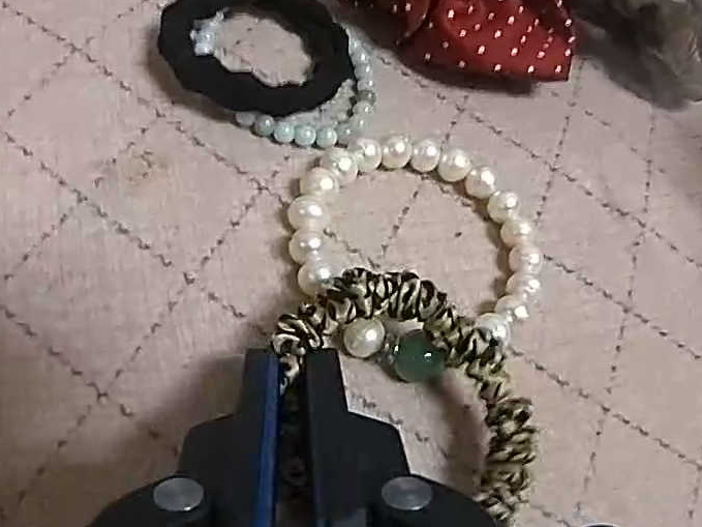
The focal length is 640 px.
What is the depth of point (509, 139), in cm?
19.1
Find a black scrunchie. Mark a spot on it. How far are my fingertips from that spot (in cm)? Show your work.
Where the fingertips would meet: pixel (291, 369), depth ~ 13.1 cm
Black scrunchie: pixel (238, 90), depth ~ 16.8 cm
Forward = object depth - fingertip depth = 16.8 - 13.1 = 3.7 cm
Right of the fingertips ~ -1.4 cm
Down from the fingertips ~ -6.5 cm
Straight-line distance = sqrt(forward**2 + right**2 + down**2) = sqrt(3.7**2 + (-1.4)**2 + (-6.5)**2) = 7.6 cm
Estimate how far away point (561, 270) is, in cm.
16.6
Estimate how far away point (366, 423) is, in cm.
9.8
